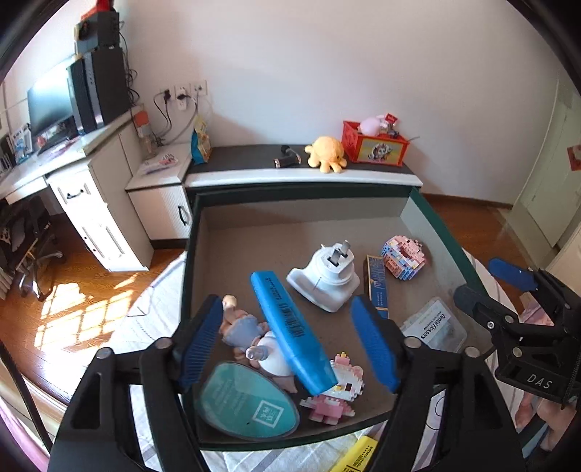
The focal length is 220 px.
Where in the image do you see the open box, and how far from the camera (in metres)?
(436, 225), 0.231 metres

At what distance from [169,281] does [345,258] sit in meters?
0.180

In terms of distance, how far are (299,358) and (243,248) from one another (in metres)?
0.152

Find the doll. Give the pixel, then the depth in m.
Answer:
[243, 327], 0.152 m

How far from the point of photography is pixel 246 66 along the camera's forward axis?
0.830m

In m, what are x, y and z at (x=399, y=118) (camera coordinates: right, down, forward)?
(0.694, -0.742, 1.097)

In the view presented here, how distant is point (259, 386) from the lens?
0.126 m

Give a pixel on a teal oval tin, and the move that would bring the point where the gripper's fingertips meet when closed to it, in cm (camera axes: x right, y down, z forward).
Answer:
(247, 403), offset (-2.5, 7.3, -1.4)

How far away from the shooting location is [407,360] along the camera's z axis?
0.207 feet

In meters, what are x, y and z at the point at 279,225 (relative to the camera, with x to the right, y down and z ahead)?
(-0.008, -0.017, 0.274)

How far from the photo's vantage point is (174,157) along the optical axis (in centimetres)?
90.9

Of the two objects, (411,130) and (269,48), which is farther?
(411,130)

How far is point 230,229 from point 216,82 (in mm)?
1006

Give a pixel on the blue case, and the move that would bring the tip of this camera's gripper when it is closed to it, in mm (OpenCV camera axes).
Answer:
(291,327), offset (4, 22, 5)

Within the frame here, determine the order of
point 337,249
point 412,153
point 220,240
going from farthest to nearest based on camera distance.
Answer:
point 412,153 > point 220,240 > point 337,249

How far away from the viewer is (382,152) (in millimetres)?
1041

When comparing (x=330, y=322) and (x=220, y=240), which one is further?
(x=220, y=240)

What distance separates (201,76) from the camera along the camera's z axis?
0.821 m

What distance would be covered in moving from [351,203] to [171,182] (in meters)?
0.817

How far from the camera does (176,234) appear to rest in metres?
1.062

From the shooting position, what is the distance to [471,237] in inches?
53.72
